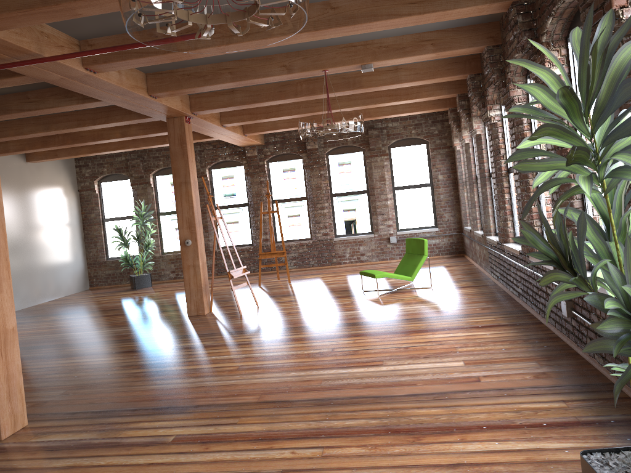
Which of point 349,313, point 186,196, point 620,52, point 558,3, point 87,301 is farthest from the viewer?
point 87,301

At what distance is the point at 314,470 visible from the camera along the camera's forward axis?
3.10 metres

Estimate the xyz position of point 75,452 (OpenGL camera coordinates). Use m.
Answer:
(-1.63, -1.64, -3.71)

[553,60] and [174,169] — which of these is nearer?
[553,60]

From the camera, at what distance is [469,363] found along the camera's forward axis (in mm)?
4704

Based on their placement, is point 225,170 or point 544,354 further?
point 225,170

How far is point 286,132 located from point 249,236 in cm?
271

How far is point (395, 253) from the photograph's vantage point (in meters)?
12.8

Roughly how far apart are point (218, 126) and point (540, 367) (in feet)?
22.8

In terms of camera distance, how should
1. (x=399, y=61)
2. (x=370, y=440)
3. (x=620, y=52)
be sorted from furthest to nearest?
1. (x=399, y=61)
2. (x=370, y=440)
3. (x=620, y=52)

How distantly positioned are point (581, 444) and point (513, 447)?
0.37m

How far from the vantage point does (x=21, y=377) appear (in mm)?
4325

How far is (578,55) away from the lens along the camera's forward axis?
6.70 ft

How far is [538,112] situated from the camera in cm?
205

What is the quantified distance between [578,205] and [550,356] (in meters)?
1.32

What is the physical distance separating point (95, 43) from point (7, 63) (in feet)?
2.86

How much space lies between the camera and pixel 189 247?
8425 mm

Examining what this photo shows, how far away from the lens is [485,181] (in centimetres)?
909

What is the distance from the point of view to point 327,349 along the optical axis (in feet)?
18.6

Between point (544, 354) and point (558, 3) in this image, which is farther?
point (544, 354)

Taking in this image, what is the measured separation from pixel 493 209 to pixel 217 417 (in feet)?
20.9

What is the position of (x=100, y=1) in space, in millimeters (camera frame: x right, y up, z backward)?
(-1551, 1511, -3931)

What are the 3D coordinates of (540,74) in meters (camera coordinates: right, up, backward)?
(0.81, 0.49, -1.97)
